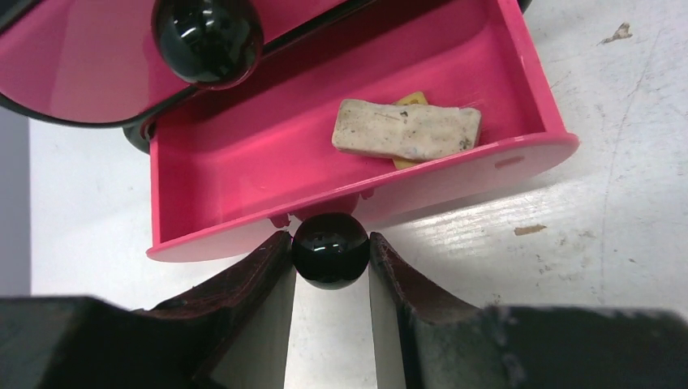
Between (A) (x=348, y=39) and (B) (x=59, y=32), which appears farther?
(A) (x=348, y=39)

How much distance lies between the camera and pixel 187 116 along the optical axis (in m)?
0.186

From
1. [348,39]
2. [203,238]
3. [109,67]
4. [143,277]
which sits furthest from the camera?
[143,277]

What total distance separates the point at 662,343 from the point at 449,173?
0.089 m

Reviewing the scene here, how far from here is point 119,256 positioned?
0.265 meters

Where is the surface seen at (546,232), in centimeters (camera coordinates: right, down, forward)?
(8.9, 1.5, 15.2)

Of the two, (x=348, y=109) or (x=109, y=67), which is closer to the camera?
(x=109, y=67)

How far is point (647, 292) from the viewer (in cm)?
13.5

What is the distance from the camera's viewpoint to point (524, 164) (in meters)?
0.119

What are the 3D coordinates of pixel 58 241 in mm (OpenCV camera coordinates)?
(-247, 37, 302)

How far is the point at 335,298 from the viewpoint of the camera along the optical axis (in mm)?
189

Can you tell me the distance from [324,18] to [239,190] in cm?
10.4

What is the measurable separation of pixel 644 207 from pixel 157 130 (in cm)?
21.9

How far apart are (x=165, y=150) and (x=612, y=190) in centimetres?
20.6

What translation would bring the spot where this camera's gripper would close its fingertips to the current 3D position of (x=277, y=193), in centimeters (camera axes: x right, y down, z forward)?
(-3.0, -2.0, 4.1)

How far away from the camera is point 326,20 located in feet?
0.448

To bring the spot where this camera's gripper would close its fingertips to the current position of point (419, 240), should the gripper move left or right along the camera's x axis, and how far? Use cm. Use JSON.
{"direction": "right", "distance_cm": 4.3}

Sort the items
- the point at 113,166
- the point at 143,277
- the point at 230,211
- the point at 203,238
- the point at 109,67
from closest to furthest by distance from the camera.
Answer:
the point at 109,67
the point at 203,238
the point at 230,211
the point at 143,277
the point at 113,166

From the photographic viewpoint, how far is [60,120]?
145mm

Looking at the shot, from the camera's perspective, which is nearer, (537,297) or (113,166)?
(537,297)

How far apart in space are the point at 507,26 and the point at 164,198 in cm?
16.5

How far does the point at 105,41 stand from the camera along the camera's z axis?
11.4cm

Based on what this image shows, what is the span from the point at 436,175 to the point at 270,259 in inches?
2.40

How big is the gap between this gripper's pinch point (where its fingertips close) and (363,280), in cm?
4.6

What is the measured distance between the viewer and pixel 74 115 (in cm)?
14.3

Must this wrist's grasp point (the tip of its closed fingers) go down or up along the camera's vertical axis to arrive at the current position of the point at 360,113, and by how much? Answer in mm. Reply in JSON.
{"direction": "up", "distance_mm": 55}

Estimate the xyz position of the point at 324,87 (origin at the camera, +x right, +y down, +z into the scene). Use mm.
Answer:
(-9, -57, 180)
